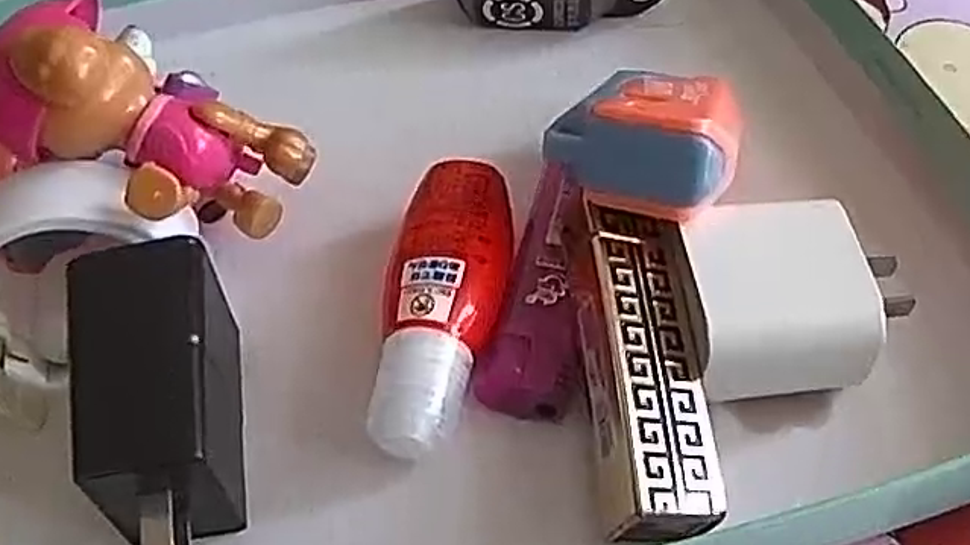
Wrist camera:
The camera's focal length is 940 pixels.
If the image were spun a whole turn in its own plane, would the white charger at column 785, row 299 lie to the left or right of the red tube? Right.
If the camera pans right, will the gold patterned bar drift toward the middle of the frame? Yes.
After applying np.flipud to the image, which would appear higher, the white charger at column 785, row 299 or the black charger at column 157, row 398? The black charger.
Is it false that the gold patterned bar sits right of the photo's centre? No.
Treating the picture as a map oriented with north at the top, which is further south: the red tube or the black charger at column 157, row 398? The black charger.
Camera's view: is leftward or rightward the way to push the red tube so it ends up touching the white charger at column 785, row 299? Rightward.
